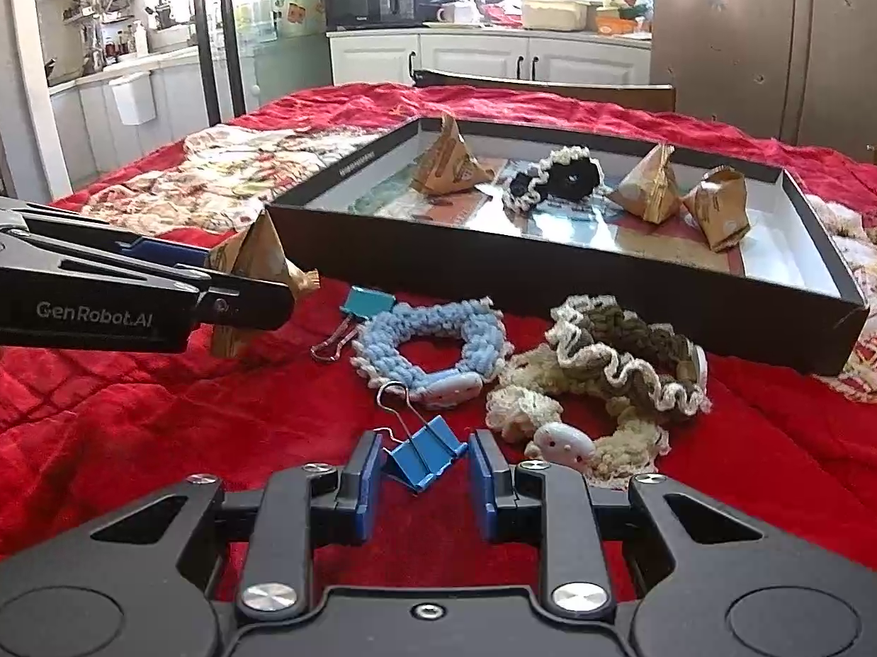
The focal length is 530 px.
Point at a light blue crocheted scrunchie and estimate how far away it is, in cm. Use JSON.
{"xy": [471, 321], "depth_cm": 22.1}
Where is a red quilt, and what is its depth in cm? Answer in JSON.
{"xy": [69, 437], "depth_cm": 18.0}
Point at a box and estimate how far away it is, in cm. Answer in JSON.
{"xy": [785, 302], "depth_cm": 19.4}
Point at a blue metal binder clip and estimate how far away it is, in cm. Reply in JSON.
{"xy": [365, 302], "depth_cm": 26.0}
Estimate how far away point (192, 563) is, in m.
0.065
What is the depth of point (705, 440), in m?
0.178
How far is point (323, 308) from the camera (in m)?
0.270
